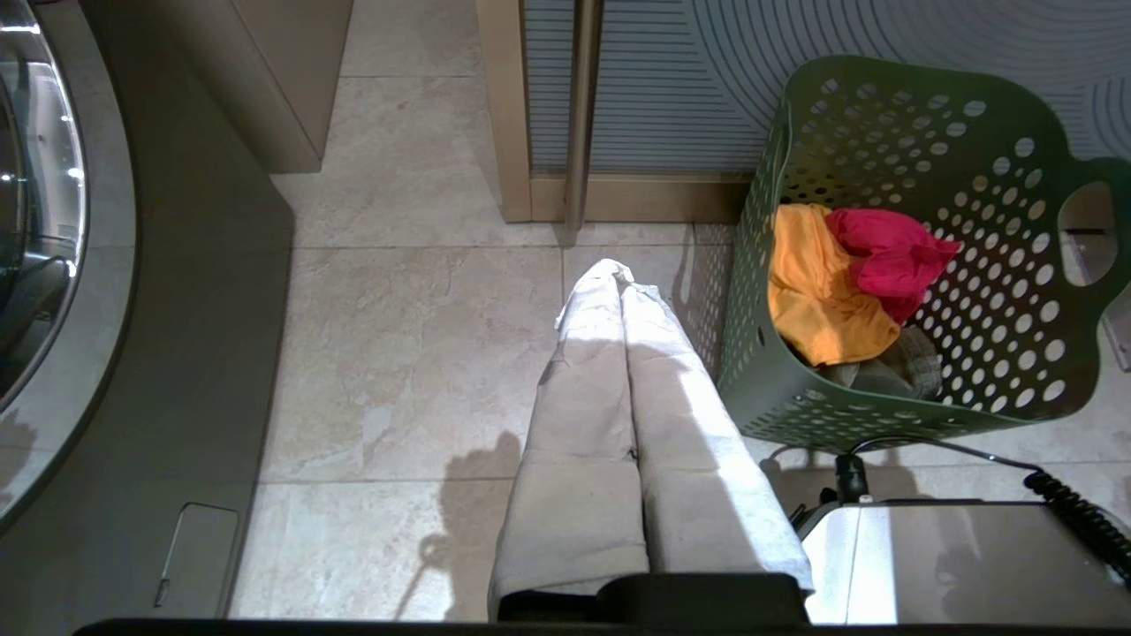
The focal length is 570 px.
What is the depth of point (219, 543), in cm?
62.8
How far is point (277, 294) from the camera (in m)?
0.785
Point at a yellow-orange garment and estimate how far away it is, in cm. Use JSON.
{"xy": [834, 323], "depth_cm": 67.5}
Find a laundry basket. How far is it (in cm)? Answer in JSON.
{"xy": [924, 142], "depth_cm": 65.6}
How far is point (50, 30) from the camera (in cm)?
40.3
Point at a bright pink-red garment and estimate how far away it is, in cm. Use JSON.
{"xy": [897, 268], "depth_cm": 66.2}
